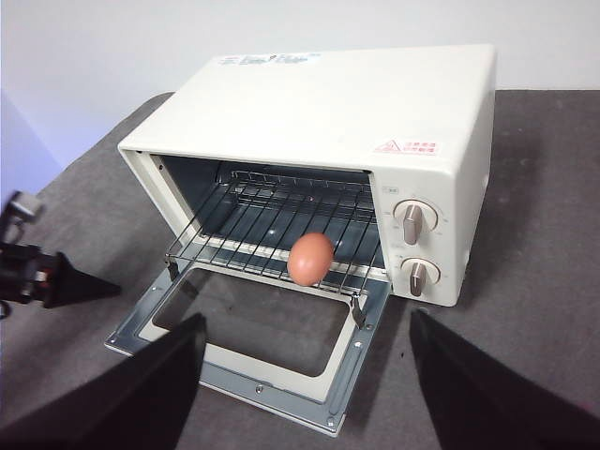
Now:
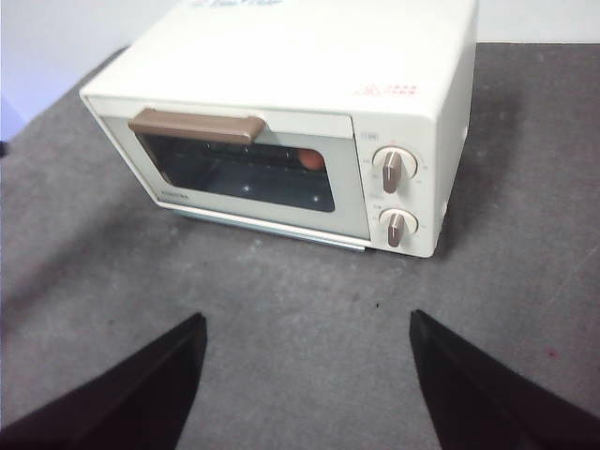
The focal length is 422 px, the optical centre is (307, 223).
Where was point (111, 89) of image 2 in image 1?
[148, 142]
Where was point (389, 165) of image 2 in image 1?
[410, 218]
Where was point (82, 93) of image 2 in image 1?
[120, 146]
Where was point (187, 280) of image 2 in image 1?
[212, 325]
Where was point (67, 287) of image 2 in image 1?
[98, 330]
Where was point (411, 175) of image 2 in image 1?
[431, 228]
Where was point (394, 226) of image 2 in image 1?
[416, 276]
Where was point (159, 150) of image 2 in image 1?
[191, 196]
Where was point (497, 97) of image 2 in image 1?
[517, 143]
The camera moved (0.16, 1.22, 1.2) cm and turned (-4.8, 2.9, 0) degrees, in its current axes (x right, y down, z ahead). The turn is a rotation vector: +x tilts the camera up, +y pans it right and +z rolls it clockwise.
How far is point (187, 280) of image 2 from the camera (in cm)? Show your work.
Match in image 1: (212, 325)
Lens distortion: small
Corrected for the turn = (212, 325) rotated by (4.8, -2.9, 0) degrees = (191, 289)
Disparity in y = 289 - 280 = 9 px, too small to triangulate
Depth ≈ 50.6 cm
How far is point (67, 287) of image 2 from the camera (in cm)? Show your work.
Match in image 1: (98, 330)
Lens distortion: small
Corrected for the turn = (98, 330) rotated by (4.8, -2.9, 0) degrees = (75, 295)
Disparity in x = 75 - 67 = 8 px, too small to triangulate
Depth ≈ 53.8 cm
